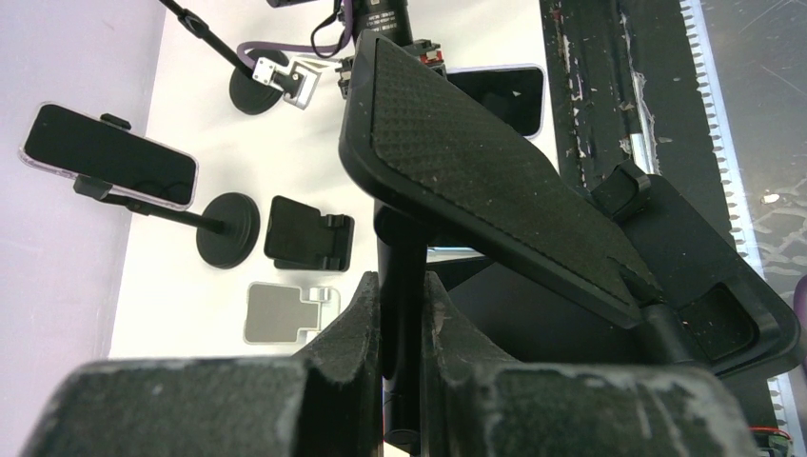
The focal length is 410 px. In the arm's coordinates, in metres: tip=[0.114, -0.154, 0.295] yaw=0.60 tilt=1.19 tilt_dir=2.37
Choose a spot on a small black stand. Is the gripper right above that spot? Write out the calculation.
Small black stand: at (309, 237)
Going straight down, the gripper lands at: (534, 316)
Offset right in the picture ≈ -0.236 m
Offset up in the picture ≈ 0.094 m
Picture right, in the arm's axes = (cos(yaw), sin(yaw)) = (cos(0.60), sin(0.60)) = (0.825, 0.565)
Picture up, in the arm's axes = (-sin(yaw), cos(yaw)) = (-0.565, 0.825)
Move = offset right · picture right + offset up · picture up = -0.236 · (0.825, 0.565) + 0.094 · (-0.565, 0.825) = (-0.248, -0.056) m
Goal = tip + move = (0.114, -0.154) + (-0.248, -0.056) = (-0.134, -0.210) m
Distance to move = √((-0.248)² + (-0.056)²) = 0.254 m
Lined up (within 0.02 m)? 0.254 ≥ 0.02, so no
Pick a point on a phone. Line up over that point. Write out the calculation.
Phone: at (74, 147)
Going straight down, the gripper lands at: (534, 316)
Offset right in the picture ≈ -0.383 m
Offset up in the picture ≈ 0.160 m
Picture right, in the arm's axes = (cos(yaw), sin(yaw)) = (cos(0.60), sin(0.60)) = (0.825, 0.565)
Picture up, in the arm's axes = (-sin(yaw), cos(yaw)) = (-0.565, 0.825)
Move = offset right · picture right + offset up · picture up = -0.383 · (0.825, 0.565) + 0.160 · (-0.565, 0.825) = (-0.406, -0.084) m
Goal = tip + move = (0.114, -0.154) + (-0.406, -0.084) = (-0.292, -0.238) m
Distance to move = √((-0.406)² + (-0.084)²) = 0.415 m
Lined up before the move (within 0.02 m)? 0.415 ≥ 0.02, so no
